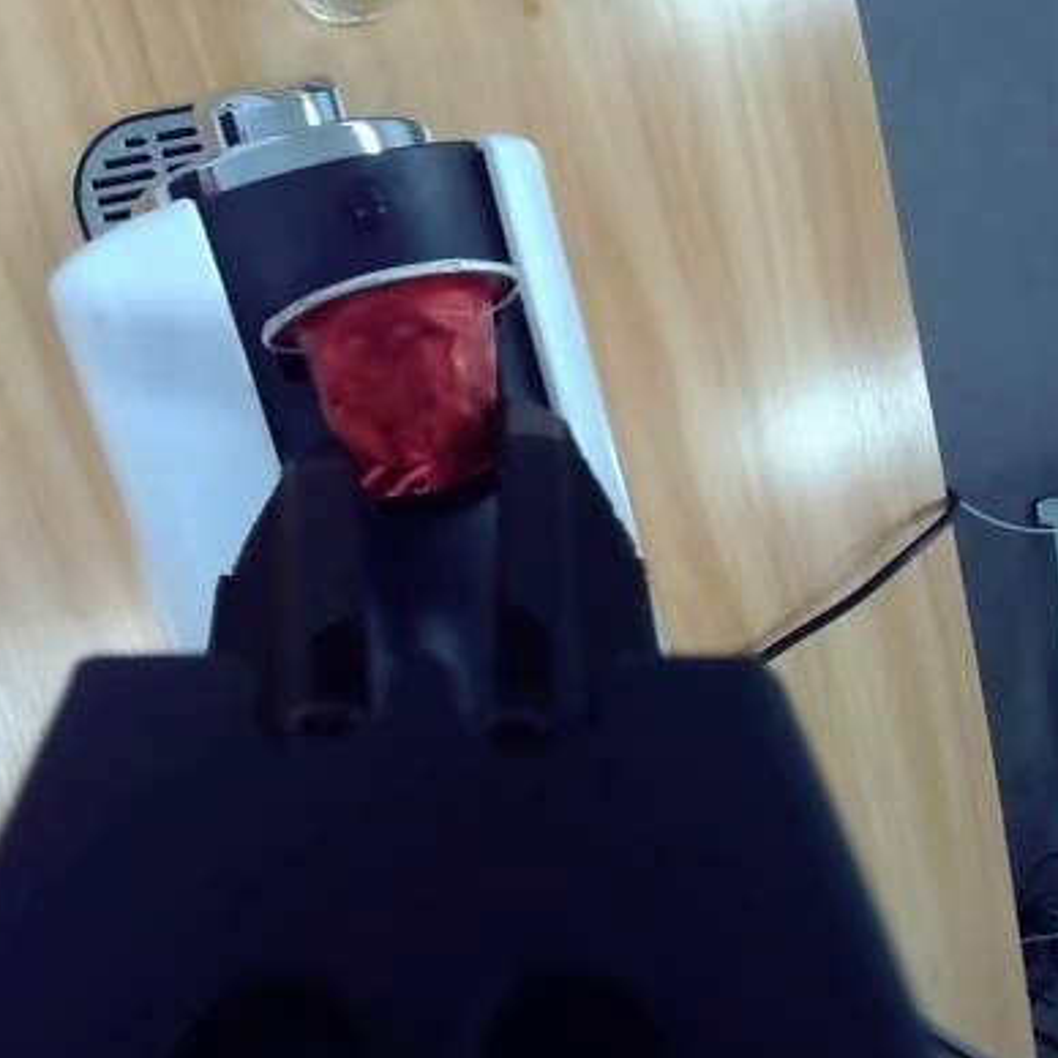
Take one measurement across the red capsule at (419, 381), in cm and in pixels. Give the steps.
Actual size ≈ 2.9 cm
Opposite edges: (397, 284), (444, 489)
Size in pixels = √((444 − 397)² + (489 − 284)²) = 210 px
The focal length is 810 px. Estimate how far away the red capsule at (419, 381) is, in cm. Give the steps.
Depth = focal length × actual size ÷ size in pixels = 810 × 2.9 ÷ 210 = 11.2 cm
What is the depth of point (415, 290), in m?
0.11
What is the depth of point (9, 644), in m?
0.31
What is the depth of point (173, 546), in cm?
14.4
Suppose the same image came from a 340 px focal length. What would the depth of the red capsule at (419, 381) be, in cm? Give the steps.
Depth = focal length × actual size ÷ size in pixels = 340 × 2.9 ÷ 210 = 4.7 cm
